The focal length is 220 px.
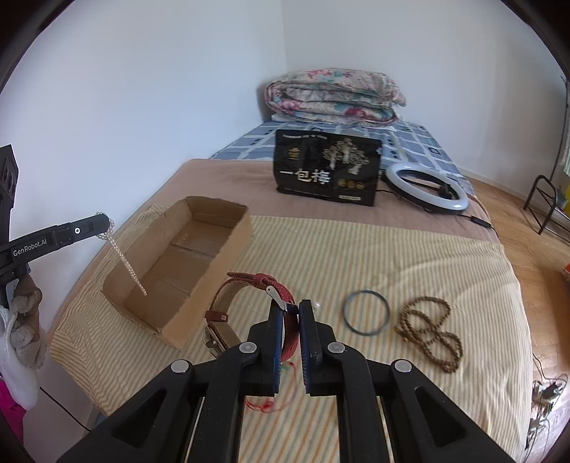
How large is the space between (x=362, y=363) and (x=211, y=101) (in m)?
0.947

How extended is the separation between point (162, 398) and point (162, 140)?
0.727 meters

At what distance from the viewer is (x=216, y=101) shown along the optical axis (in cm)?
72.0

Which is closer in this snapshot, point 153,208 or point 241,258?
point 241,258

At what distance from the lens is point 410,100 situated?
1.097m

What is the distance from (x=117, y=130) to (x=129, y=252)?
0.369 m

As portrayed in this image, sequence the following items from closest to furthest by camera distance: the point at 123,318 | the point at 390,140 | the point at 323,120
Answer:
the point at 123,318 → the point at 390,140 → the point at 323,120

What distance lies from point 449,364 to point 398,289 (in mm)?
144

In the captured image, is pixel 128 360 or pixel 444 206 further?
pixel 444 206

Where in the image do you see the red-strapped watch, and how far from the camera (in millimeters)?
(249, 303), 307 millimeters

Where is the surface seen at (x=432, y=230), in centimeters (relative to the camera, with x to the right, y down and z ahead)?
(30.9, -3.5, 38.9)

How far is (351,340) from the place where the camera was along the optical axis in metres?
0.256

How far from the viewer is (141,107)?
42.9 centimetres

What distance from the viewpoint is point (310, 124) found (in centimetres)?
102.0

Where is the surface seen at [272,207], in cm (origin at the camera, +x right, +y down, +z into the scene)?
(-3.0, -8.6, 46.9)

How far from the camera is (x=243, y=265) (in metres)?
0.358

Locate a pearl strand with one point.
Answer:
(125, 260)

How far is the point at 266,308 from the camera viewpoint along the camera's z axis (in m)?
0.300

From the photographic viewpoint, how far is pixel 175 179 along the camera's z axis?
2.014 ft
